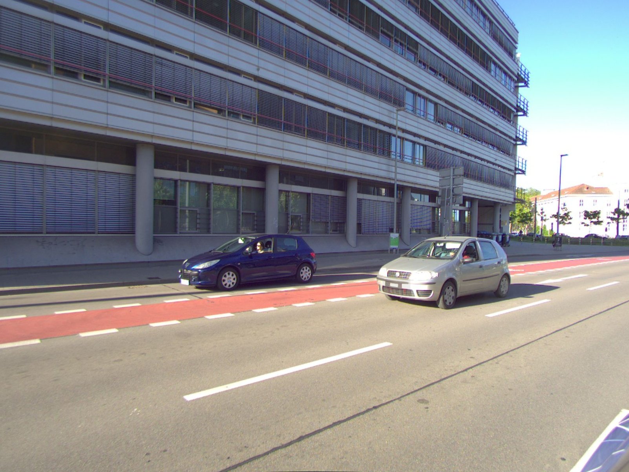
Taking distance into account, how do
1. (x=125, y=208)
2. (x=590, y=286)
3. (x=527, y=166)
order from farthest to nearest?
(x=527, y=166) → (x=125, y=208) → (x=590, y=286)

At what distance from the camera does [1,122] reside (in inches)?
466

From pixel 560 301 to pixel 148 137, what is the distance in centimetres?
1333

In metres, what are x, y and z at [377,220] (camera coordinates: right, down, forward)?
(4.11, -0.98, 25.37)

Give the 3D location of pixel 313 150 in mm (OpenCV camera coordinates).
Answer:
(-49, -4089, 19367)

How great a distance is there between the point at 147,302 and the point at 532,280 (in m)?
11.4

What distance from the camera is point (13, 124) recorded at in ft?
39.4

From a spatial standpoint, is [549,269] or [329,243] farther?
[329,243]

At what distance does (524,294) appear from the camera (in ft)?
31.7

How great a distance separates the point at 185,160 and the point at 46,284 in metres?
7.61

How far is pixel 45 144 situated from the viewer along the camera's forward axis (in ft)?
41.8

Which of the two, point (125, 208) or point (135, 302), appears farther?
point (125, 208)

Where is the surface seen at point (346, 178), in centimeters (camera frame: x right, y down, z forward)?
(188, -331, 2321)

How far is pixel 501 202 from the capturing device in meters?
39.8

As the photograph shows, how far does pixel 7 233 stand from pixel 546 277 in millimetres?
17647

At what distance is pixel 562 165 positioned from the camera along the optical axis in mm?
35997

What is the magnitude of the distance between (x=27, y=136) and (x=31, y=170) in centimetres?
108

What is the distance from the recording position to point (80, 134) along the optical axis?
43.3 feet

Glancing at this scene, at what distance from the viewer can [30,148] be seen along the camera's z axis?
12.5 m

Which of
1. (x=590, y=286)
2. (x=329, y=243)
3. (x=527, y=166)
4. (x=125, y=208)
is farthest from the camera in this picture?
(x=527, y=166)

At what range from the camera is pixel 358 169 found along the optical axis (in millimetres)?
21857

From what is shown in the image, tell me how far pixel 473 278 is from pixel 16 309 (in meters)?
9.27

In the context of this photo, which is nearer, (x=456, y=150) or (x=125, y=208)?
(x=125, y=208)
